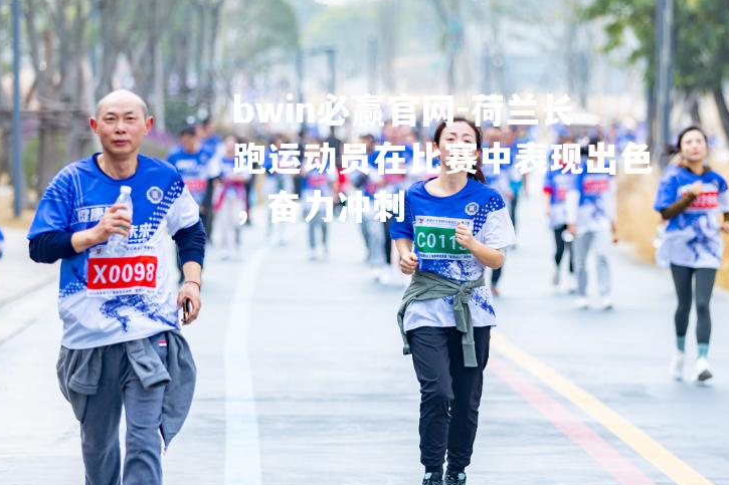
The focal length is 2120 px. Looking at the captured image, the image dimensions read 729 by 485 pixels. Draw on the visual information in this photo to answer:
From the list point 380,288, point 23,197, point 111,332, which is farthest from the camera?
point 23,197

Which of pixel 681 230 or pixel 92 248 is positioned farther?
pixel 681 230

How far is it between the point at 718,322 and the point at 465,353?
9.88 metres

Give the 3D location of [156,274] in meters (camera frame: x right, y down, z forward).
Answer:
(-0.71, 0.11, 7.31)

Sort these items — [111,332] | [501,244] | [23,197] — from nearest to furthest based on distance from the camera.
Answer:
[111,332] → [501,244] → [23,197]

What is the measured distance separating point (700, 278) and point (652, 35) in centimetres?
2815

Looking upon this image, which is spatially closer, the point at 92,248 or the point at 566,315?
the point at 92,248

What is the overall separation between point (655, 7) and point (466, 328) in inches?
1280

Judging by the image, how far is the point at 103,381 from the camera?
7.26 meters

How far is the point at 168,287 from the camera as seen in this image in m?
7.34

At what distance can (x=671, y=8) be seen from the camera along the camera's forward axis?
1477 inches

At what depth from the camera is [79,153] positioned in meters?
39.8

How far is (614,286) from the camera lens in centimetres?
2279

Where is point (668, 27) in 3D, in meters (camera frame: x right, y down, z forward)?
(4.86, -3.45, 33.67)

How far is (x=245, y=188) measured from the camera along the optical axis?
1183 inches

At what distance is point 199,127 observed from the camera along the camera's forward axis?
24029 millimetres

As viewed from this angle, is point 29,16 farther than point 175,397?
Yes

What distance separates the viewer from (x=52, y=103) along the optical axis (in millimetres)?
40537

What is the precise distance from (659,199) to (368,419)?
10.1 feet

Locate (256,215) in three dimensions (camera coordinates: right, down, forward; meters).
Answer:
(-2.15, -0.54, 42.39)

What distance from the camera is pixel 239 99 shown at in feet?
68.3

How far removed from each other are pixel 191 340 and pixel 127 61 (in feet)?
152

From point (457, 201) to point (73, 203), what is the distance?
2.10m
